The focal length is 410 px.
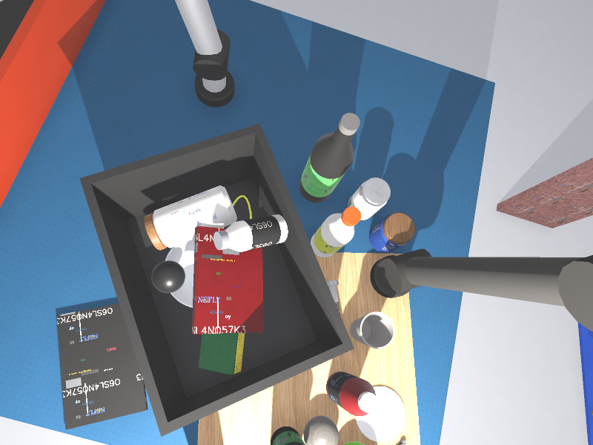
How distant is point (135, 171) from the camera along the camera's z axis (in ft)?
2.169

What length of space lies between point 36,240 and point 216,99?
1.532 ft

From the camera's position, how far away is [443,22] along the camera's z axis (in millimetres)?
2253

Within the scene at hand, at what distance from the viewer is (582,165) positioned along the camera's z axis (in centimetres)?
151.0

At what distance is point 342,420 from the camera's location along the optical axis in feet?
2.658

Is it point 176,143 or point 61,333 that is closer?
point 61,333

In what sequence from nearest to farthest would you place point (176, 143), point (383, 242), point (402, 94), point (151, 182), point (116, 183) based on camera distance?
1. point (116, 183)
2. point (151, 182)
3. point (383, 242)
4. point (176, 143)
5. point (402, 94)

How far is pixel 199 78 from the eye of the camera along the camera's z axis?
0.916 m

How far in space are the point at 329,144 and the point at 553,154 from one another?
6.328 ft

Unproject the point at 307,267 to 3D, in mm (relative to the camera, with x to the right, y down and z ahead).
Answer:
(19, 74, 677)

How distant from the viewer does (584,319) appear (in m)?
0.378

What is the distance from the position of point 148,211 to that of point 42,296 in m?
0.253

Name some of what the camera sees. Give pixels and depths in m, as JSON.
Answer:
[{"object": "bottle", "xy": [252, 233], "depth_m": 0.670}, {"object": "coaster", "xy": [384, 417], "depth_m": 0.818}]

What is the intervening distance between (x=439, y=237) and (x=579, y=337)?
1.456 m

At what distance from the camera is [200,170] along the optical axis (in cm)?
75.8

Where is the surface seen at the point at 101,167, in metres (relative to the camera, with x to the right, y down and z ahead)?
(-0.412, -0.117, 0.871)

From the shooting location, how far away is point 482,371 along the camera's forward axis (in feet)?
5.891

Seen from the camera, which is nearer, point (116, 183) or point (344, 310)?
point (116, 183)
